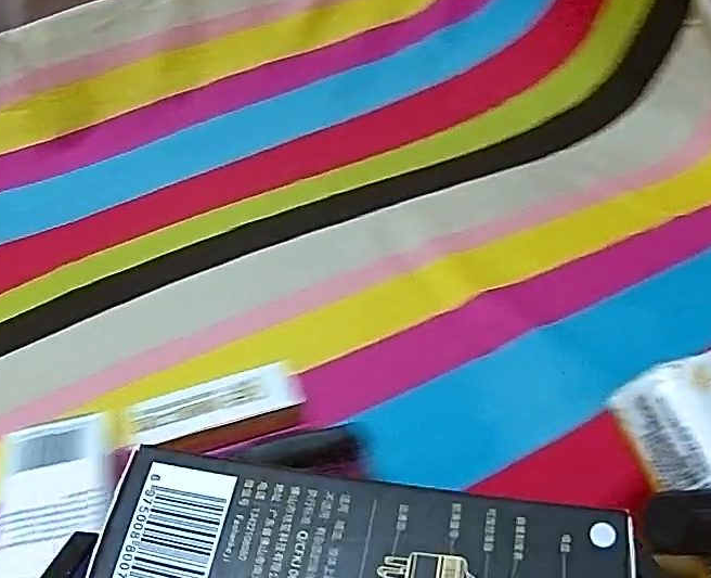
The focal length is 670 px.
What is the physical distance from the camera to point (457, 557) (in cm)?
9.0

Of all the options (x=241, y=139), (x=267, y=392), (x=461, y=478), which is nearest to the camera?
(x=461, y=478)

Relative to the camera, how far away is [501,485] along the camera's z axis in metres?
0.27

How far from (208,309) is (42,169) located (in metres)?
0.28

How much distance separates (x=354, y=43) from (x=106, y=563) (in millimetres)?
644

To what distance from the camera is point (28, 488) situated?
0.20m

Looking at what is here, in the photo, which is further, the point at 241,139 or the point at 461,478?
the point at 241,139

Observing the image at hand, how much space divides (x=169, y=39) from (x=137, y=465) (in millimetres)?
597

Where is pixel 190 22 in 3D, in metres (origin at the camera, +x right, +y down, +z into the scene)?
(-0.163, -0.269, 0.618)

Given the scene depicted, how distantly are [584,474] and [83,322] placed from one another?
0.31 meters

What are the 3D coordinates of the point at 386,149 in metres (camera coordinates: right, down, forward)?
(0.026, -0.120, 0.565)

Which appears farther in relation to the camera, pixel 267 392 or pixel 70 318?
pixel 70 318

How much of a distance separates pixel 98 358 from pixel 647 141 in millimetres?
459

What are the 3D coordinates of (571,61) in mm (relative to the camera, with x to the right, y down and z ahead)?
(205, -221, 594)

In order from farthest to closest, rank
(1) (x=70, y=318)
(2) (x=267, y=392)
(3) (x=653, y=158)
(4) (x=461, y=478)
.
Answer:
(3) (x=653, y=158)
(1) (x=70, y=318)
(2) (x=267, y=392)
(4) (x=461, y=478)

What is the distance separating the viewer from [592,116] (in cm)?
55.8

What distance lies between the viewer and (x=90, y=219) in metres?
0.52

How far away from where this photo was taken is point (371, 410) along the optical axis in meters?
0.32

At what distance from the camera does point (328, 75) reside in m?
0.64

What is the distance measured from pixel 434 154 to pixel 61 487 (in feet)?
1.40

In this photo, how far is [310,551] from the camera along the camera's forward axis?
3.61 inches

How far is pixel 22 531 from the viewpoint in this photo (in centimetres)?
18.2
